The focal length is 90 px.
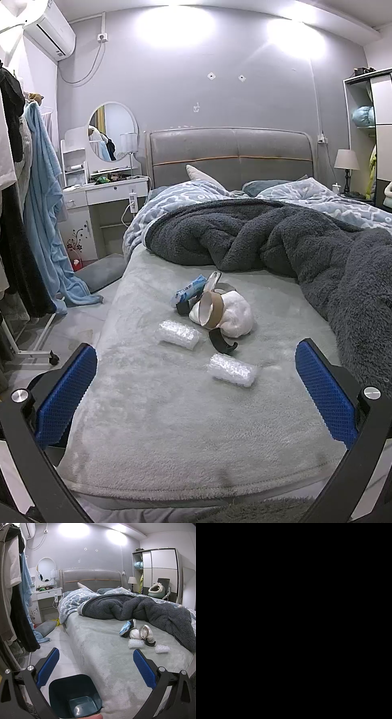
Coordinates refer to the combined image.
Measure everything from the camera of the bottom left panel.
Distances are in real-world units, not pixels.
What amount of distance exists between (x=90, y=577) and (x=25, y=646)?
1769mm

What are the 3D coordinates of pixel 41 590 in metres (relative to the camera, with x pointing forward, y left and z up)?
(1.452, 1.070, 0.596)

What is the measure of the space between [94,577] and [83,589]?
2.163 feet

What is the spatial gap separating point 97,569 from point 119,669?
85.76 inches

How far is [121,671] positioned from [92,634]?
26.4cm

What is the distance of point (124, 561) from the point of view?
7.237 feet

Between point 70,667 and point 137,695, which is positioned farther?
point 70,667

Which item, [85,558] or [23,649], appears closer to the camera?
[23,649]

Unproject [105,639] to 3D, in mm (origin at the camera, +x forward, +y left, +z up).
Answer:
(418, -36, -87)

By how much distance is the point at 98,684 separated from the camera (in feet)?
0.940

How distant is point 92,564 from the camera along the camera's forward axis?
1.881m

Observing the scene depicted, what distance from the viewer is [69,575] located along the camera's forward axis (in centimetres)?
163.9

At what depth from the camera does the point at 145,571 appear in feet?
6.832

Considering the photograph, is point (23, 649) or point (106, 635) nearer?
point (106, 635)

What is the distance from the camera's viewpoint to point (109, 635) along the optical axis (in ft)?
1.481

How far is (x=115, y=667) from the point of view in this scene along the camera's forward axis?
0.270 m

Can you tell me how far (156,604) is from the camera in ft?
1.811
